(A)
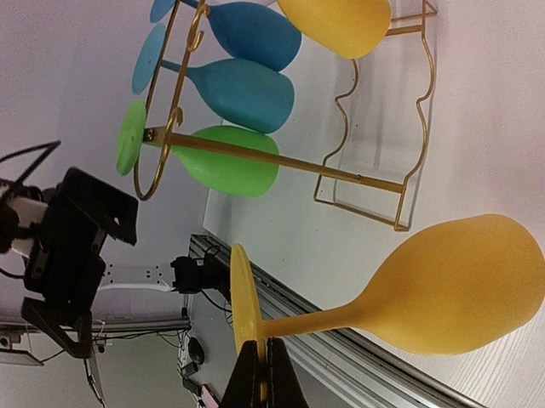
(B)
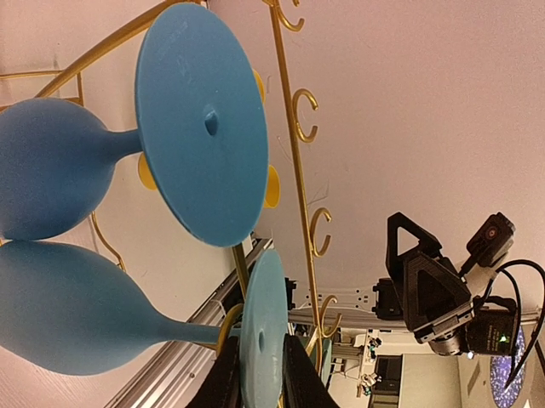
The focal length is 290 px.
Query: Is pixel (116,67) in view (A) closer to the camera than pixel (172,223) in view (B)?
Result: no
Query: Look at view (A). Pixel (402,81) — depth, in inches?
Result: around 15.3 inches
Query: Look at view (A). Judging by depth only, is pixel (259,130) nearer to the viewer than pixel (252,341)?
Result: no
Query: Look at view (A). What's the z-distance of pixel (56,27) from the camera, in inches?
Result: around 21.0 inches
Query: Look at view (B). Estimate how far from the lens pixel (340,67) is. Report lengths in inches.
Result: around 24.5 inches
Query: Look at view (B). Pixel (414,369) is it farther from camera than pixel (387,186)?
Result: yes
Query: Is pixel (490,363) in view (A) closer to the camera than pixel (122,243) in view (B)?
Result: yes
